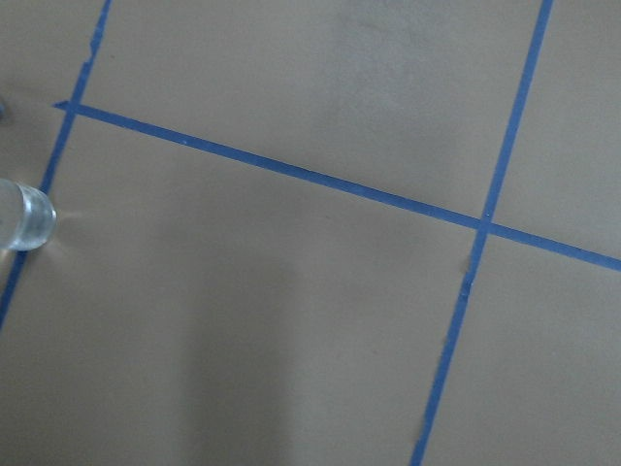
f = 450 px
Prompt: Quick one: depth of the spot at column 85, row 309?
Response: 0.412 meters.

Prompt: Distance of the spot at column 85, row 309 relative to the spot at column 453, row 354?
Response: 0.339 meters.

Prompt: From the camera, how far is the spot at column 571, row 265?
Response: 0.412 meters.

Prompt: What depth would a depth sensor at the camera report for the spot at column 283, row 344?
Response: 0.410 meters.

